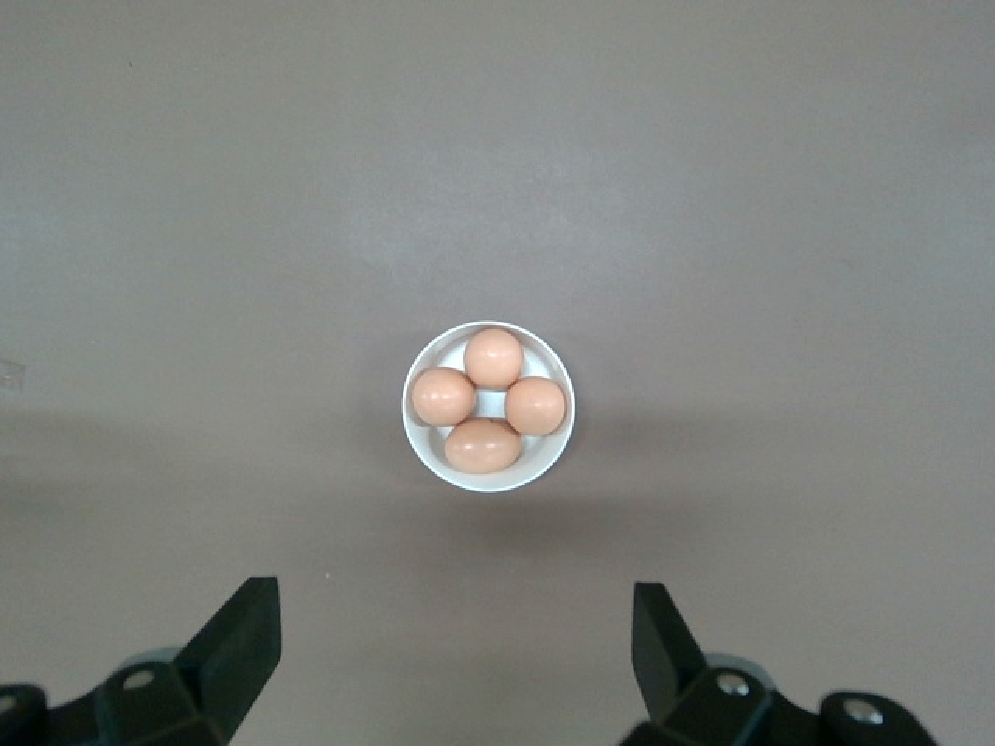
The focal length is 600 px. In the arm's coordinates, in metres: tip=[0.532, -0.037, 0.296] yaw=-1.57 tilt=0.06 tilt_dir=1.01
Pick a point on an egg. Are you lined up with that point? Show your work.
Egg: at (482, 446)
Spot straight below the gripper: (502, 428)
Gap right in the image ≈ -0.014 m
Gap up in the image ≈ -0.012 m
Image right, in the arm's axes = (cos(yaw), sin(yaw)) = (cos(-1.57), sin(-1.57)) = (0.001, -1.000)
Image up, in the arm's axes = (-sin(yaw), cos(yaw)) = (1.000, 0.001)
Move = gap right × image right + gap up × image up = -0.014 × (0.001, -1.000) + (-0.012) × (1.000, 0.001) = (-0.012, 0.014) m
Goal = tip + move = (0.532, -0.037) + (-0.012, 0.014) = (0.520, -0.023) m
Length of the move = √((-0.012)² + 0.014²) = 0.018 m
Lined up (within 0.02 m)? 0.018 < 0.02, so yes
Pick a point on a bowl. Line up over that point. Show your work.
Bowl: at (443, 353)
Spot straight below the gripper: (502, 428)
Gap right in the image ≈ -0.042 m
Gap up in the image ≈ 0.053 m
Image right, in the arm's axes = (cos(yaw), sin(yaw)) = (cos(-1.57), sin(-1.57)) = (0.001, -1.000)
Image up, in the arm's axes = (-sin(yaw), cos(yaw)) = (1.000, 0.001)
Move = gap right × image right + gap up × image up = -0.042 × (0.001, -1.000) + 0.053 × (1.000, 0.001) = (0.053, 0.042) m
Goal = tip + move = (0.532, -0.037) + (0.053, 0.042) = (0.585, 0.005) m
Length of the move = √(0.053² + 0.042²) = 0.068 m
Lined up to begin with (within 0.02 m)? 0.068 ≥ 0.02, so no
